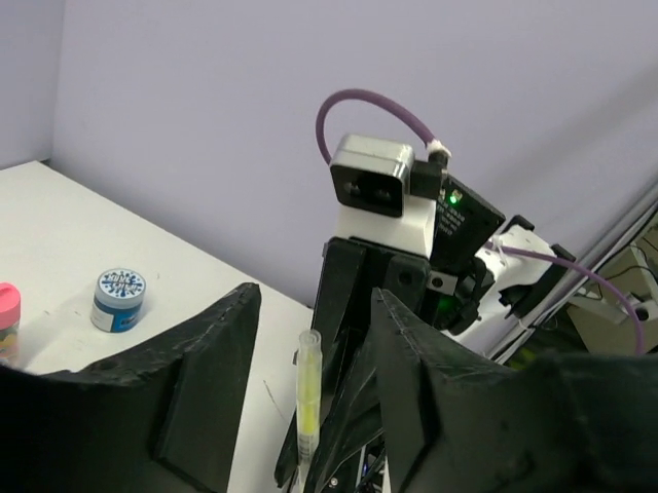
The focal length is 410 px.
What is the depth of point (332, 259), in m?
0.227
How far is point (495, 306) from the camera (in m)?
0.537
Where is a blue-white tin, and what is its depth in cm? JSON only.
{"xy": [119, 290], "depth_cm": 55.7}
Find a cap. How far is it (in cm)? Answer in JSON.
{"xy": [10, 297], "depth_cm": 41.6}
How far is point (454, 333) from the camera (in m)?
0.363
